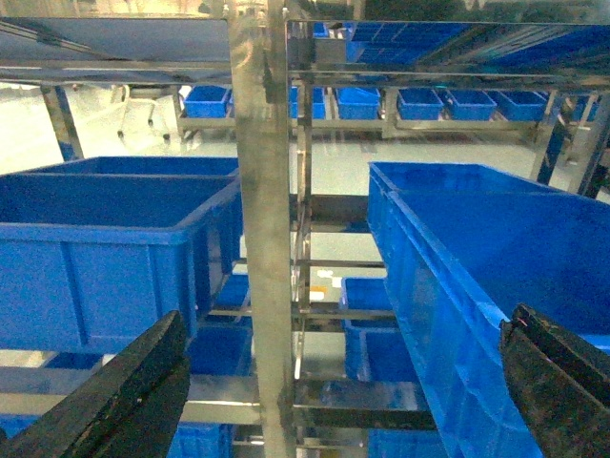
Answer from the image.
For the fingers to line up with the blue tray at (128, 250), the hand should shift 216 millimeters to the left.
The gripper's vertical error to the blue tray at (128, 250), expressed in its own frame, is 161 millimeters down.
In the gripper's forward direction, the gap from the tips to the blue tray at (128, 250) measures 290 millimeters.
